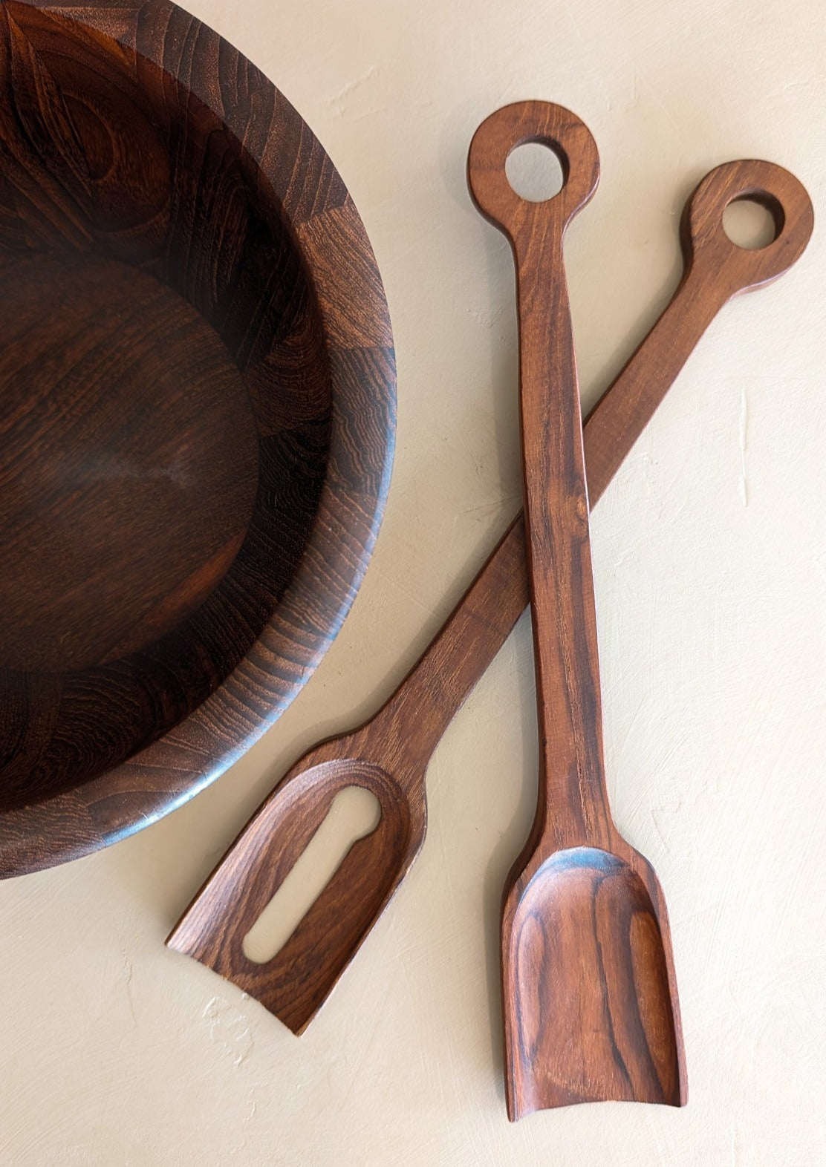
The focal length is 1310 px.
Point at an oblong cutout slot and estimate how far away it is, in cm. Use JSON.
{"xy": [312, 871], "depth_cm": 41.7}
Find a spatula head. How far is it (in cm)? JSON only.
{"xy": [589, 985], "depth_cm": 41.9}
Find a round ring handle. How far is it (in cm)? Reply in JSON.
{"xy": [519, 134], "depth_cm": 41.7}
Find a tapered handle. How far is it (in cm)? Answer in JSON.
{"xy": [550, 469], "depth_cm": 40.8}
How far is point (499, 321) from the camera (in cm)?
43.4
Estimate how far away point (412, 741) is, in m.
0.414
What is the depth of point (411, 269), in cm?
43.5
